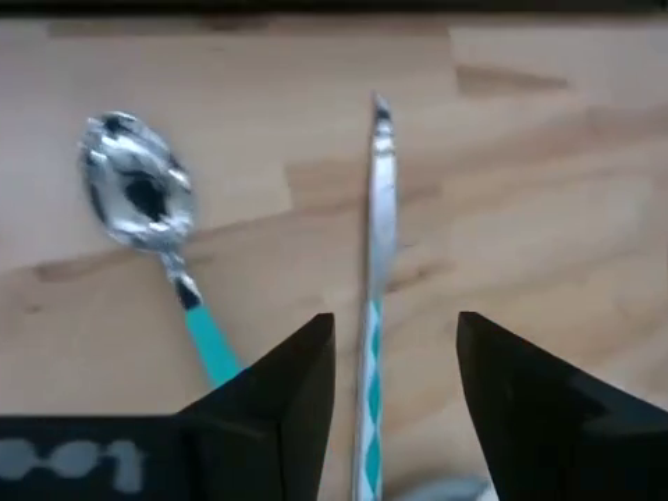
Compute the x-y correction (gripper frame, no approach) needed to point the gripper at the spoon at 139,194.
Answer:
9.7 cm left, 1.8 cm up
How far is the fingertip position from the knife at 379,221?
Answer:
Approx. 13.9 cm
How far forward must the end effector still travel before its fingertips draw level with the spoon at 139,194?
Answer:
Approx. 7.7 cm
